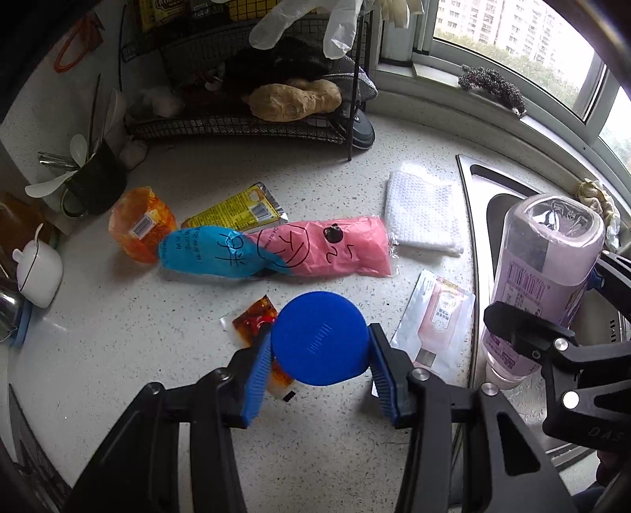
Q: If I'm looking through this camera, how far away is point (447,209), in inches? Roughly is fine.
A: 9 inches, roughly.
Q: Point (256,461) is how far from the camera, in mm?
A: The depth is 129 millimeters.
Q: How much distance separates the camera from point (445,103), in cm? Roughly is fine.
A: That's 27 centimeters.
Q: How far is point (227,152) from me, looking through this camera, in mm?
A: About 278 millimeters from the camera.
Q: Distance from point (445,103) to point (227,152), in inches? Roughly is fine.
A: approx 13 inches
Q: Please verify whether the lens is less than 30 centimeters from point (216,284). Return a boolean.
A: true
